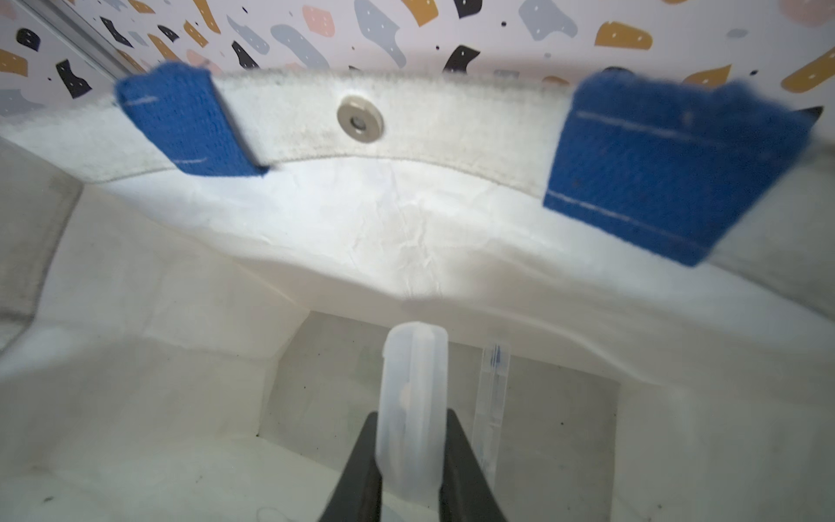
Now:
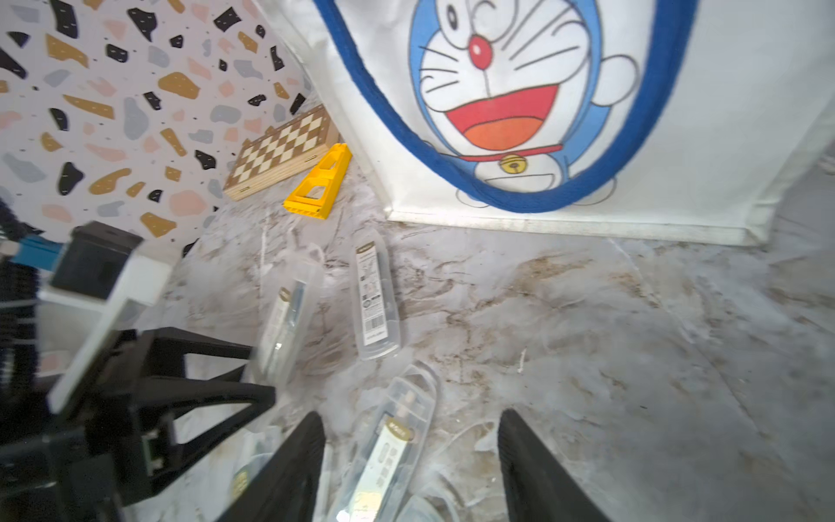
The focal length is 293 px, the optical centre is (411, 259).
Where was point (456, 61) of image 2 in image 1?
out of view
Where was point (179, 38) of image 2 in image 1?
out of view
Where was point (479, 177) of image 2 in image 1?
out of view
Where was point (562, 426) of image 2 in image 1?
out of view
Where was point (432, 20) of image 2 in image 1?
out of view
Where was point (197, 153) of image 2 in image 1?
out of view
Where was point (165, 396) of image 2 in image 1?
moved
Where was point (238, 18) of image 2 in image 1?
out of view
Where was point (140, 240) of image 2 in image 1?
moved
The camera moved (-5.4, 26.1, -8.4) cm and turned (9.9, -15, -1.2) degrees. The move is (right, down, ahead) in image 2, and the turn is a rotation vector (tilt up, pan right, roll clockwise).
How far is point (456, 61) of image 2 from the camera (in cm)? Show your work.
Same point in image 1: out of view, so can't triangulate
Depth by eye ≈ 18.2 cm
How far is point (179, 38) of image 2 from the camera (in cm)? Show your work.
Same point in image 1: out of view, so can't triangulate
Depth by eye ≈ 54.1 cm
